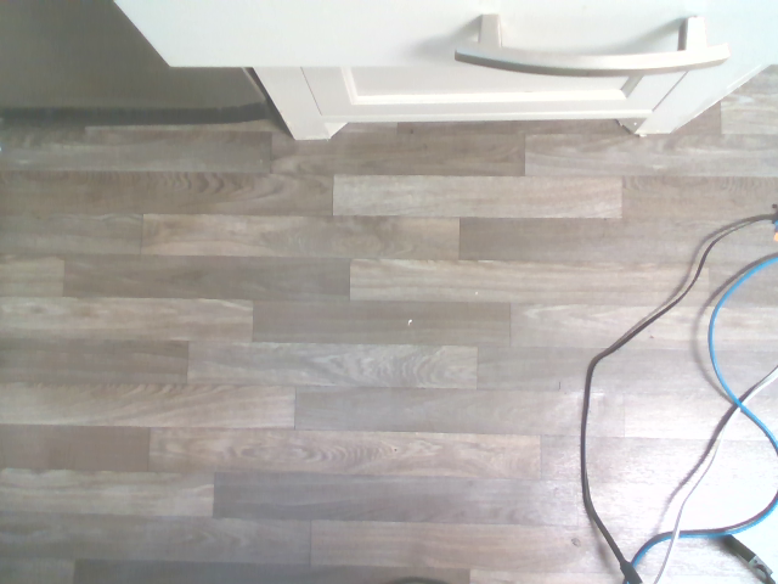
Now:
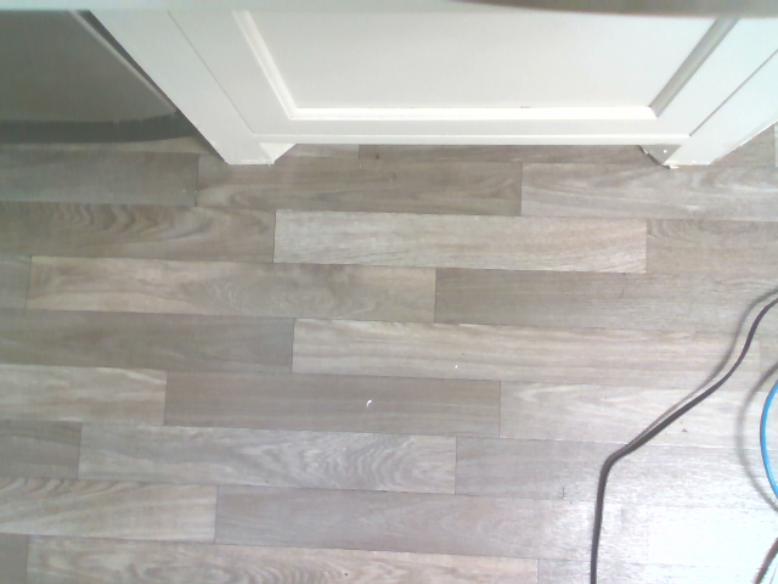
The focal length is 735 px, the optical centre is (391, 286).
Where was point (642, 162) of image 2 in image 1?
[618, 132]
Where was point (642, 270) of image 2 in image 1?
[619, 216]
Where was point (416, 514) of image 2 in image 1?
[447, 404]
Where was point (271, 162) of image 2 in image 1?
[329, 137]
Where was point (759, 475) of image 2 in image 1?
[708, 369]
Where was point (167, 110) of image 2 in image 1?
[259, 99]
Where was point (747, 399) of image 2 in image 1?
[699, 312]
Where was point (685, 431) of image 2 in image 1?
[651, 337]
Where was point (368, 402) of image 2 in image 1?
[409, 321]
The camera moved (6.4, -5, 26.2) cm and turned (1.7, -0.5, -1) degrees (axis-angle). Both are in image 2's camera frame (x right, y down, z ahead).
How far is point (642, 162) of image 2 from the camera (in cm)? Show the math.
Same point in image 1: (618, 132)
Lens distortion: small
With the camera's turn undone = (618, 132) rotated by (-1.7, 0.5, 1) degrees = (626, 158)
Disparity in x = 626 - 642 = -16 px
Pixels from centre = 626 - 391 = 235 px
Depth = (focal length · move right - pixels from centre · move ahead) / disparity = (735 · 6.4 - 235 · 26.2) / (-16) = (4704 - 6157) / (-16) = -1453 / (-16) = 90.8 cm
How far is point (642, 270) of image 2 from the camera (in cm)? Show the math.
Same point in image 1: (619, 216)
Lens distortion: small
With the camera's turn undone = (619, 216) rotated by (-1.7, 0.5, 1) degrees = (627, 242)
Disparity in y = 242 - 270 = -28 px
Pixels from centre = 242 - 286 = -44 px
Depth = (focal length · move down - pixels from centre · move ahead) / disparity = (735 · (-5) - (-44) · 26.2) / (-28) = (-3675 - (-1152.8)) / (-28) = -2522.2 / (-28) = 90.1 cm
